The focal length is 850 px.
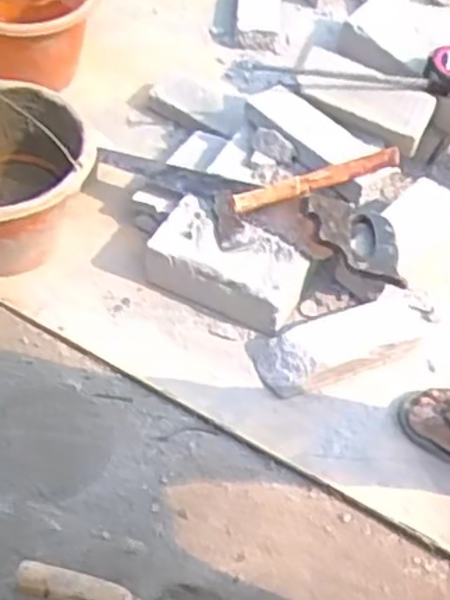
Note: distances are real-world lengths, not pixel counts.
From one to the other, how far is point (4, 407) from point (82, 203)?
37.9cm

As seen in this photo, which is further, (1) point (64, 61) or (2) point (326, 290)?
(1) point (64, 61)

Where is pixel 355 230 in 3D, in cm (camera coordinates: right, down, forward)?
(18.2, -9.6, 119.8)

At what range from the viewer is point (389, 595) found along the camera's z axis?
960 millimetres

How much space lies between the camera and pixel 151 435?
1.07m

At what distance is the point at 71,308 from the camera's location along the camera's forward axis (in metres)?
1.19

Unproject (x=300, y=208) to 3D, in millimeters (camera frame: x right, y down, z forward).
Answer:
(105, -128, 1203)

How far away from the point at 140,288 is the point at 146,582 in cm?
43.5

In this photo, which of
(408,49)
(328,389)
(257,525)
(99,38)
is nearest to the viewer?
(257,525)

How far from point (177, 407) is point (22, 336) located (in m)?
0.25

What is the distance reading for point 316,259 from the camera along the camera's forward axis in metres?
1.17

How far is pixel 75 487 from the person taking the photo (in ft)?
3.35

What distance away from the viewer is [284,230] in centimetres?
119.4

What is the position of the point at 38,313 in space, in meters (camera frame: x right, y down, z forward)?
(-0.261, 0.020, 1.190)

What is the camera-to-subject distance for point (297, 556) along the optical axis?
0.98m

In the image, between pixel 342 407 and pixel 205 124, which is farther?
pixel 205 124

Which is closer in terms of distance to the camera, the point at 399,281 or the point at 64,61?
the point at 399,281

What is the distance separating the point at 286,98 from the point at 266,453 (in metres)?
0.59

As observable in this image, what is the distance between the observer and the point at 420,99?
132.1 centimetres

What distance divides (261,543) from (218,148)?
66.9 cm

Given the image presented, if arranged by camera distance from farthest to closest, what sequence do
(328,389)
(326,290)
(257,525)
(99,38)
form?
(99,38) → (326,290) → (328,389) → (257,525)

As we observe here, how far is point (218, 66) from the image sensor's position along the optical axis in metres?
1.65

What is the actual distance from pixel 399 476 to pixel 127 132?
0.77 meters
